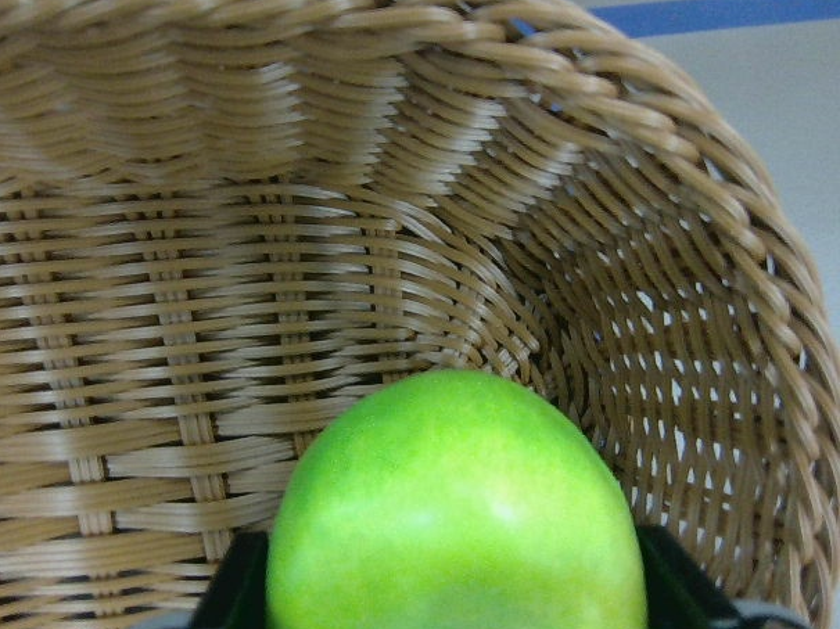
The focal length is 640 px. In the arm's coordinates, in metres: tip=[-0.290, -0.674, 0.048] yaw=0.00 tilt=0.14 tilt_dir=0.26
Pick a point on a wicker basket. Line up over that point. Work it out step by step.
Wicker basket: at (247, 205)
Where the gripper would land: (446, 547)
Offset right in the image ≈ -0.048 m
Offset up in the image ≈ 0.088 m
Image right, in the arm's axes = (cos(yaw), sin(yaw)) = (cos(0.00), sin(0.00)) = (1.000, 0.000)
Image up, in the arm's axes = (-sin(yaw), cos(yaw)) = (0.000, 1.000)
Move = offset right * image right + offset up * image up = -0.048 * (1.000, 0.000) + 0.088 * (0.000, 1.000) = (-0.048, 0.088) m
Target = tip + move = (-0.290, -0.674) + (-0.048, 0.088) = (-0.338, -0.586) m
Length of the move = sqrt((-0.048)^2 + 0.088^2) = 0.100 m
Lined up before the move (within 0.02 m)? 0.100 >= 0.02, so no
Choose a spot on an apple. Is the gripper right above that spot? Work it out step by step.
Apple: at (453, 516)
Where the gripper would land: (446, 547)
Offset right in the image ≈ -0.006 m
Offset up in the image ≈ 0.024 m
Image right, in the arm's axes = (cos(yaw), sin(yaw)) = (cos(0.00), sin(0.00)) = (1.000, 0.000)
Image up, in the arm's axes = (-sin(yaw), cos(yaw)) = (0.000, 1.000)
Move = offset right * image right + offset up * image up = -0.006 * (1.000, 0.000) + 0.024 * (0.000, 1.000) = (-0.006, 0.024) m
Target = tip + move = (-0.290, -0.674) + (-0.006, 0.024) = (-0.296, -0.650) m
Length of the move = sqrt((-0.006)^2 + 0.024^2) = 0.025 m
Lined up (within 0.02 m)? 0.025 >= 0.02, so no
